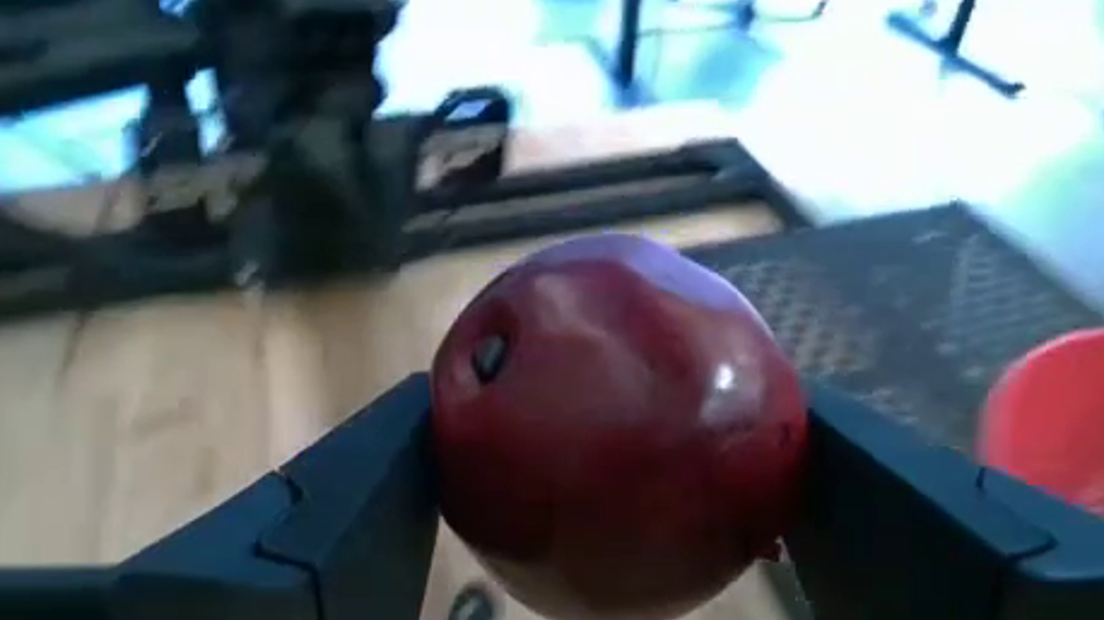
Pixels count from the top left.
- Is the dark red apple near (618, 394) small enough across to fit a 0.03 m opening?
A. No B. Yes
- A. No
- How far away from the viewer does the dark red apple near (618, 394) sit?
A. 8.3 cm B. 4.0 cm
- A. 8.3 cm
